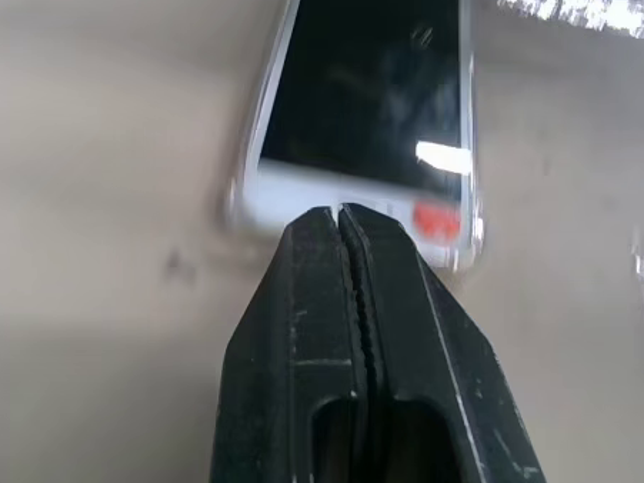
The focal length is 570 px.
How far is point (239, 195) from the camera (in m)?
0.13
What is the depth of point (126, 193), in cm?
12.8
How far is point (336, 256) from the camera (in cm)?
7.5
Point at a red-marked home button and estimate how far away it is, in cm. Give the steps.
Location: (437, 223)
Edge pixels: (413, 219), (461, 228)
Size in pixels = sqrt((461 - 413)^2 + (228 - 219)^2) = 49 px
Actual size ≈ 1.1 cm
Depth = focal length * actual size / size in pixels = 570 * 1.1 / 49 = 12.8 cm
